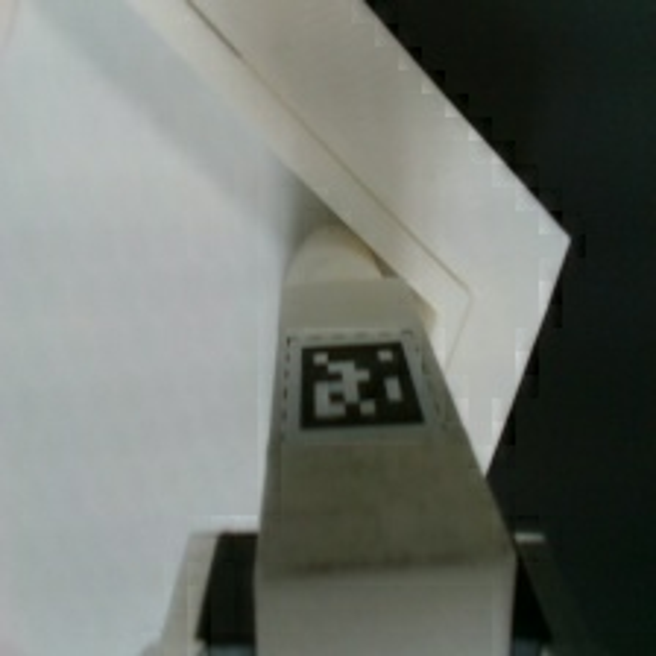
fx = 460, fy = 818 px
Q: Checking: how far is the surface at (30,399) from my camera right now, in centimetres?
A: 13.9
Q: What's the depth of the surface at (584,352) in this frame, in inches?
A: 6.4
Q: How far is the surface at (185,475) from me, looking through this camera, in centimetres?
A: 14.9
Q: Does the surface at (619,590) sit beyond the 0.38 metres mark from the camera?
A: no
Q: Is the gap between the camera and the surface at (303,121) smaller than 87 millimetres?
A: no
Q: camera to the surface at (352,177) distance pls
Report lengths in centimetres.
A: 11.5
